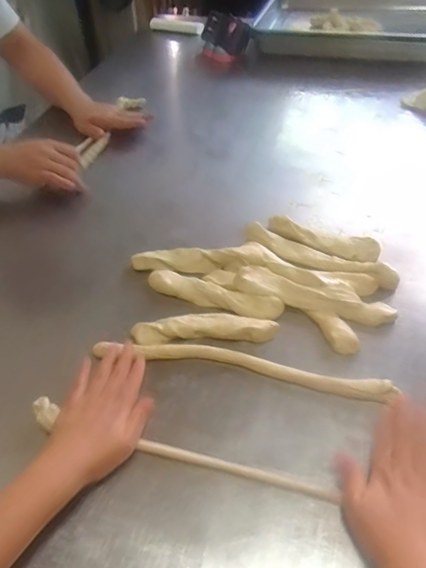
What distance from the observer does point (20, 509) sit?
0.392 meters

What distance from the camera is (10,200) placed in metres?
0.847

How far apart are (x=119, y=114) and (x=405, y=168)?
57.0 cm

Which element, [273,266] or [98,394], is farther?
[273,266]

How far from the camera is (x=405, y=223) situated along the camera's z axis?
0.768m

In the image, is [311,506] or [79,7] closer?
[311,506]

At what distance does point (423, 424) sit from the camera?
468 mm

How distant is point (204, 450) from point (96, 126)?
695 millimetres

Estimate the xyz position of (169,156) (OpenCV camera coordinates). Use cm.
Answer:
(-8.4, -24.4, 92.1)

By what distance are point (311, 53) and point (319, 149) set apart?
43.8 cm

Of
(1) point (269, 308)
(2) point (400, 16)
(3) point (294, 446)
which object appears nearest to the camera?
(3) point (294, 446)

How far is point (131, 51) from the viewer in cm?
168.6

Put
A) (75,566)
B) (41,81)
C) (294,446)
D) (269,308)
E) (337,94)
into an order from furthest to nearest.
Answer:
(337,94)
(41,81)
(269,308)
(294,446)
(75,566)

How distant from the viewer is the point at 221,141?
3.198 feet

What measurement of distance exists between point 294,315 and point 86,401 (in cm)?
28.9

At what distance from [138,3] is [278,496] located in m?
1.858

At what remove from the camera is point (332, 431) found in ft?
1.658

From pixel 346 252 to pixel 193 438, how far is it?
367 millimetres

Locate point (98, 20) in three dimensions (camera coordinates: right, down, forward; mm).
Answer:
(-372, -848, 1583)

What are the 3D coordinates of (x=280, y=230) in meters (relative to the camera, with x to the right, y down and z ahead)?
(0.104, -0.080, 0.727)

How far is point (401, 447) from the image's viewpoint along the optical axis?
18.06 inches

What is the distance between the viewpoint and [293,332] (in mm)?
610

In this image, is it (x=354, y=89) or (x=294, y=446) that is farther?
(x=354, y=89)
